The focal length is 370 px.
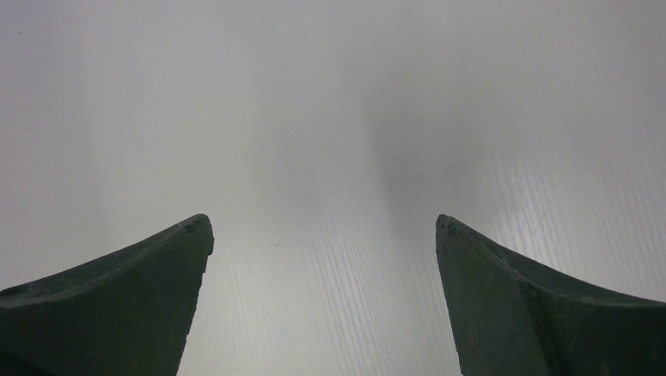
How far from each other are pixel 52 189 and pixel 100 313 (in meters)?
0.373

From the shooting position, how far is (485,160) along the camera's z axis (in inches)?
9.29

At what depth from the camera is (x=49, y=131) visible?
1.228ft

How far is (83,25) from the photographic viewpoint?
1.179 ft

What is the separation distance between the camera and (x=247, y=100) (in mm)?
295

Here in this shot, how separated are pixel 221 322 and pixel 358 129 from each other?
0.191 metres

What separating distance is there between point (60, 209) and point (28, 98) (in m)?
0.128

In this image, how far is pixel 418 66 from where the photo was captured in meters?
0.251

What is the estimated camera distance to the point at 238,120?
11.74 inches

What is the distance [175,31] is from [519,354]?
34.8cm

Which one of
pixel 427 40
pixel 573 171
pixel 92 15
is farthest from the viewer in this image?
pixel 92 15

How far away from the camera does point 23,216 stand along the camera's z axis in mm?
386

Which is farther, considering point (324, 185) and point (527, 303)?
point (324, 185)

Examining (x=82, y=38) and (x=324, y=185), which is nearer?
(x=324, y=185)

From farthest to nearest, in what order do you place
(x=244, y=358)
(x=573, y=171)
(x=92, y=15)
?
(x=92, y=15) > (x=244, y=358) > (x=573, y=171)

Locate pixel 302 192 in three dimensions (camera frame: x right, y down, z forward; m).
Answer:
(-0.022, 0.003, 0.279)

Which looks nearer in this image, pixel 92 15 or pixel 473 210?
pixel 473 210

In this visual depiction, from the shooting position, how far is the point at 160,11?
12.88 inches

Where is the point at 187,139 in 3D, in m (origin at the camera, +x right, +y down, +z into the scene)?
(-0.124, -0.042, 0.315)

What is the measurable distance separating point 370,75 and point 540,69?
0.109 m

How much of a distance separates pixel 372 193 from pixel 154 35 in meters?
0.247

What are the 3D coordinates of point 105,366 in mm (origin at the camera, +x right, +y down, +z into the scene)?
(-51, 40, 83)

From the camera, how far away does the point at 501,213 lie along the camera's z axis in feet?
0.765
